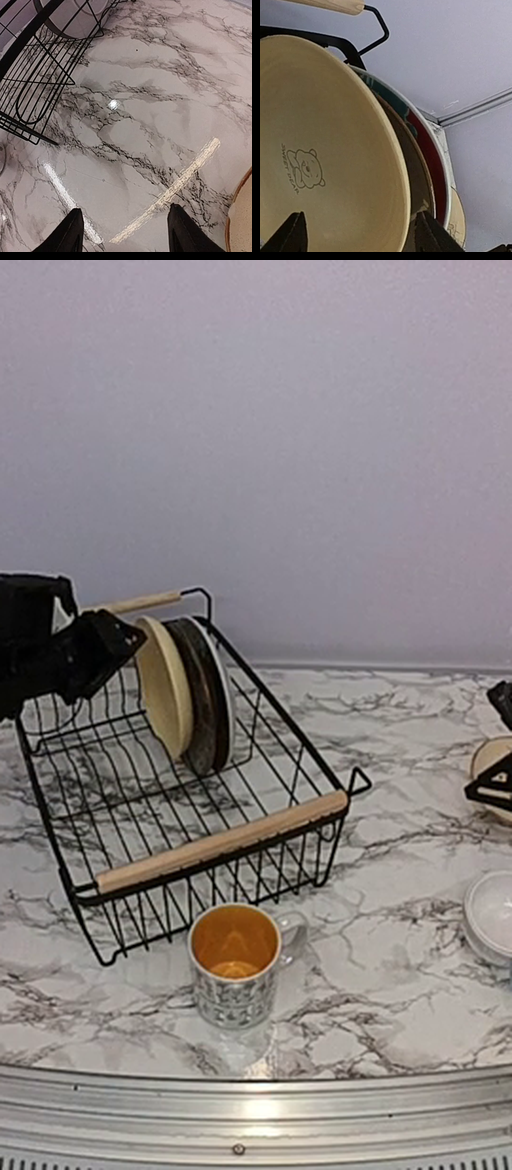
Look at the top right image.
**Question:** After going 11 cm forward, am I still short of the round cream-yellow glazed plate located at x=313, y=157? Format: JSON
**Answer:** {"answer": false}

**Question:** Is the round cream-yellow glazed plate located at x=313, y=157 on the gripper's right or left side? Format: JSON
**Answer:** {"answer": "left"}

